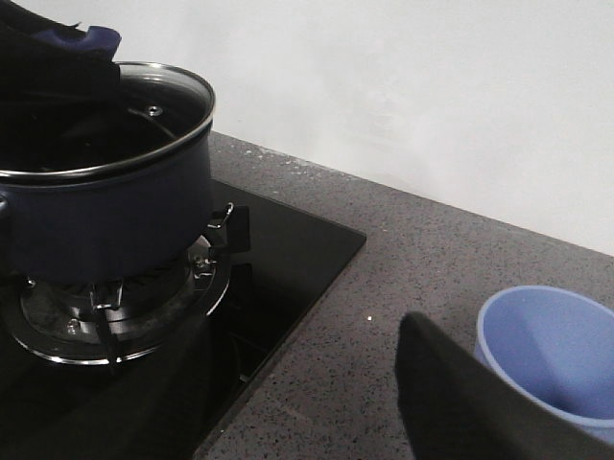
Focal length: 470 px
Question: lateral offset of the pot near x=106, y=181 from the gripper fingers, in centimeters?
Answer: 11.1 centimeters left or so.

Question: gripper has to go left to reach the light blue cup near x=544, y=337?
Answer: No

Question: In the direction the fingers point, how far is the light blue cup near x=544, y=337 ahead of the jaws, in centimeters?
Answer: The light blue cup near x=544, y=337 is 12.8 centimeters ahead.

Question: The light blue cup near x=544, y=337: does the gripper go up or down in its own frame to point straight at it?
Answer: Shift down.

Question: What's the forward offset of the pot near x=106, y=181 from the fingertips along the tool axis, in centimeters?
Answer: Around 15.3 centimeters to go.

